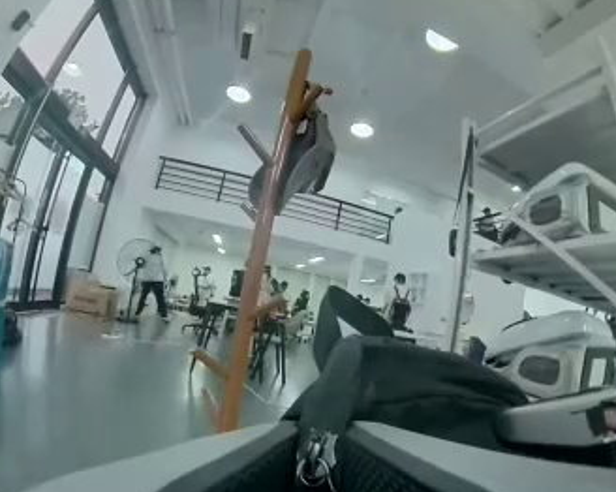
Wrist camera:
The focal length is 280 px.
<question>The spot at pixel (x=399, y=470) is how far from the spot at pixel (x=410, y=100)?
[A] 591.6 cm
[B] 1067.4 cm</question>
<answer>[A] 591.6 cm</answer>
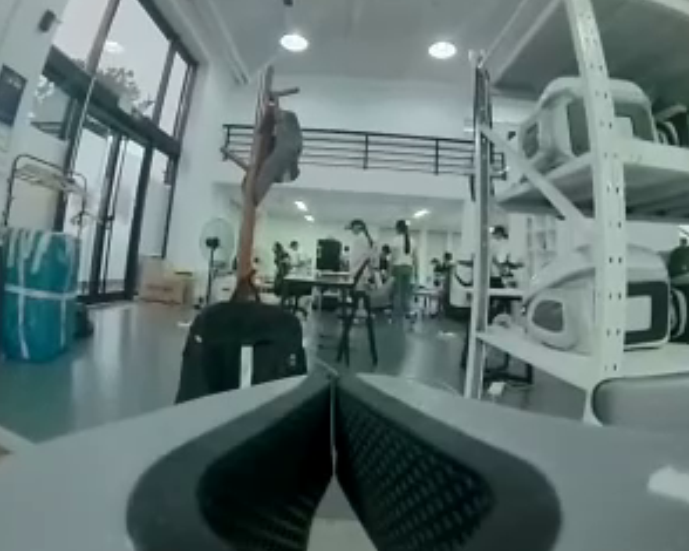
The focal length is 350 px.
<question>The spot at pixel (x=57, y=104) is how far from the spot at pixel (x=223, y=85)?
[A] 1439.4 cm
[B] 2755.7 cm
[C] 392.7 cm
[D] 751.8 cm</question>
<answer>[C] 392.7 cm</answer>
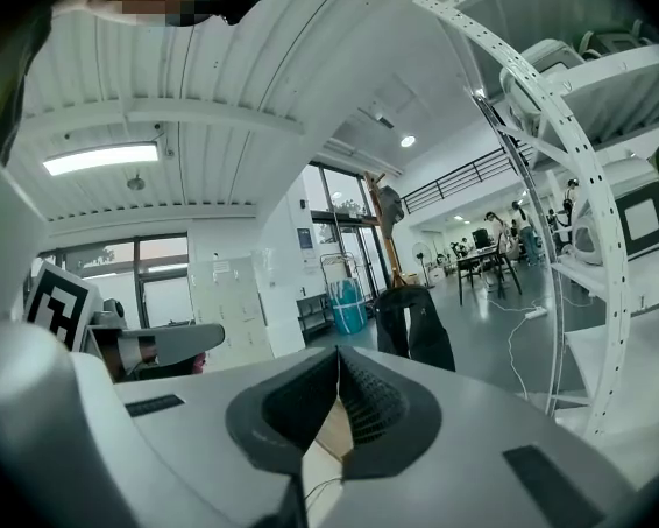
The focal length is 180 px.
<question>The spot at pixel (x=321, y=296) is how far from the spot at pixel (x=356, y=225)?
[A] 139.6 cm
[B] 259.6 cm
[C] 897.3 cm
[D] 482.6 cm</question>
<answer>[B] 259.6 cm</answer>
